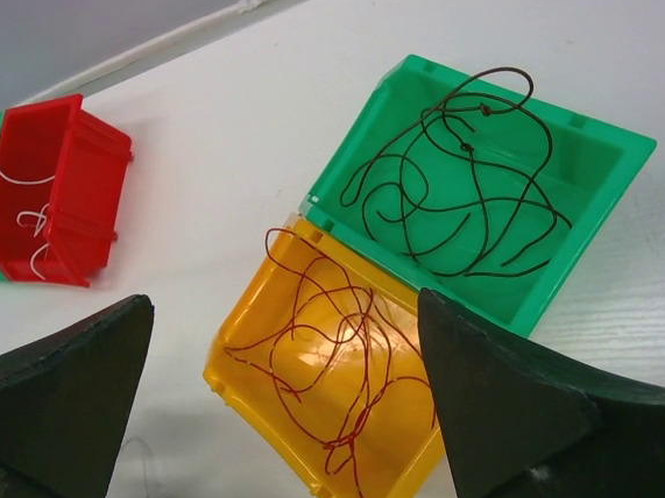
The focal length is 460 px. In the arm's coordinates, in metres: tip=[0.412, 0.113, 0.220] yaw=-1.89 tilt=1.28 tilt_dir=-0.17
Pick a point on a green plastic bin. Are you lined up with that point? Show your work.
Green plastic bin: pixel (598, 157)
Going straight down, the gripper lands at: (420, 360)
Gap right in the picture: about 0.117 m
Gap up in the picture: about 0.089 m
Picture right, in the arm's axes = (cos(yaw), sin(yaw)) = (cos(-1.89), sin(-1.89)) = (-0.314, -0.949)
Picture up, in the arm's axes = (-sin(yaw), cos(yaw)) = (0.949, -0.314)
Move = gap right * picture right + gap up * picture up = 0.117 * (-0.314, -0.949) + 0.089 * (0.949, -0.314) = (0.048, -0.139) m
Goal = tip + move = (0.412, 0.113) + (0.048, -0.139) = (0.460, -0.026) m
Distance to move = sqrt(0.048^2 + (-0.139)^2) = 0.147 m
Lined up (within 0.02 m)? 0.147 >= 0.02, so no
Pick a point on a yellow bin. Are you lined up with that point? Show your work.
Yellow bin: pixel (316, 362)
Going straight down, the gripper lands at: (420, 360)
Gap right in the picture: about -0.076 m
Gap up in the picture: about 0.003 m
Picture right, in the arm's axes = (cos(yaw), sin(yaw)) = (cos(-1.89), sin(-1.89)) = (-0.314, -0.949)
Picture up, in the arm's axes = (-sin(yaw), cos(yaw)) = (0.949, -0.314)
Move = gap right * picture right + gap up * picture up = -0.076 * (-0.314, -0.949) + 0.003 * (0.949, -0.314) = (0.027, 0.071) m
Goal = tip + move = (0.412, 0.113) + (0.027, 0.071) = (0.439, 0.184) m
Distance to move = sqrt(0.027^2 + 0.071^2) = 0.076 m
Lined up (within 0.02 m)? 0.076 >= 0.02, so no
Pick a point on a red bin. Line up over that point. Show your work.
Red bin: pixel (44, 228)
Going straight down, the gripper lands at: (420, 360)
Gap right in the picture: about -0.300 m
Gap up in the picture: about 0.125 m
Picture right, in the arm's axes = (cos(yaw), sin(yaw)) = (cos(-1.89), sin(-1.89)) = (-0.314, -0.949)
Picture up, in the arm's axes = (-sin(yaw), cos(yaw)) = (0.949, -0.314)
Move = gap right * picture right + gap up * picture up = -0.300 * (-0.314, -0.949) + 0.125 * (0.949, -0.314) = (0.213, 0.245) m
Goal = tip + move = (0.412, 0.113) + (0.213, 0.245) = (0.625, 0.358) m
Distance to move = sqrt(0.213^2 + 0.245^2) = 0.325 m
Lined up already (within 0.02 m)? 0.325 >= 0.02, so no
